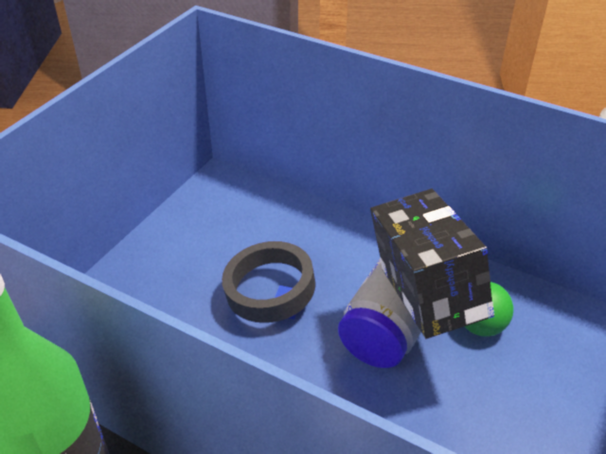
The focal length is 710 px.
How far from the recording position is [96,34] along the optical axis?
2352 millimetres

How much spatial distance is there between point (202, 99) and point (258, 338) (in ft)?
1.086

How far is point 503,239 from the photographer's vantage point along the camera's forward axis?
80.1 cm

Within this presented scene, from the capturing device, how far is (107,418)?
652mm

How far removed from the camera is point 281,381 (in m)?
0.449

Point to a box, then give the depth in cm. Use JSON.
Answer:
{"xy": [433, 263], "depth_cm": 58.0}

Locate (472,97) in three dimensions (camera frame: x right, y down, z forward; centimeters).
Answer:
(17.0, -13.0, 71.2)

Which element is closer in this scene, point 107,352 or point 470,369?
point 107,352

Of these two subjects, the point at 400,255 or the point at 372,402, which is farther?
the point at 372,402

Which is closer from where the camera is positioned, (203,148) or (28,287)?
(28,287)

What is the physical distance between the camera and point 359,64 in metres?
0.757

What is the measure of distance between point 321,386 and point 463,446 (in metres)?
0.146

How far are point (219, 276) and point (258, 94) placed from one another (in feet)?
0.747

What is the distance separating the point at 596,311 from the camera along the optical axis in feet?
2.531

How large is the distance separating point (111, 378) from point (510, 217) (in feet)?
1.484

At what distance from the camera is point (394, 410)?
2.231 feet

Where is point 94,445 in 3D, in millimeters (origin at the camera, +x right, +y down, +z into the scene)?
(-154, 162, 522)

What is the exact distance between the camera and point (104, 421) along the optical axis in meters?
0.661
